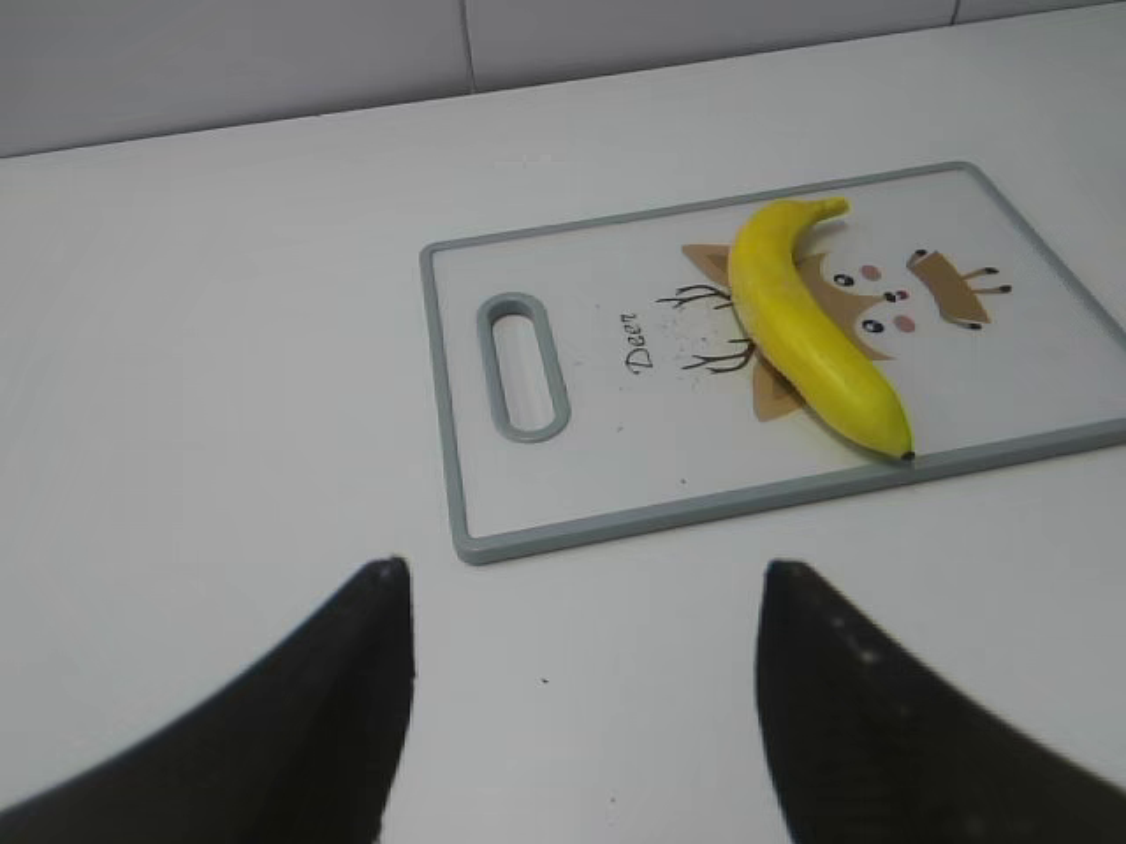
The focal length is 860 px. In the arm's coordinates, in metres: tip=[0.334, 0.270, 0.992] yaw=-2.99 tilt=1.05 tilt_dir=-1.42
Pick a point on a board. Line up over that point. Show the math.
Board: pixel (581, 477)
Where the gripper would land: below the picture
Error right in the picture ~ 0.004 m
Error up in the picture ~ 0.187 m
Picture right, in the arm's axes = (cos(yaw), sin(yaw)) = (cos(-2.99), sin(-2.99)) = (-0.989, -0.151)
Picture up, in the arm's axes = (-sin(yaw), cos(yaw)) = (0.151, -0.989)
Move = error right * picture right + error up * picture up = 0.004 * (-0.989, -0.151) + 0.187 * (0.151, -0.989) = (0.024, -0.186) m
Target = tip + move = (0.334, 0.270) + (0.024, -0.186) = (0.358, 0.084) m
Distance to move = sqrt(0.024**2 + (-0.186)**2) = 0.188 m
Lined up already (within 0.02 m)? 0.188 >= 0.02, so no
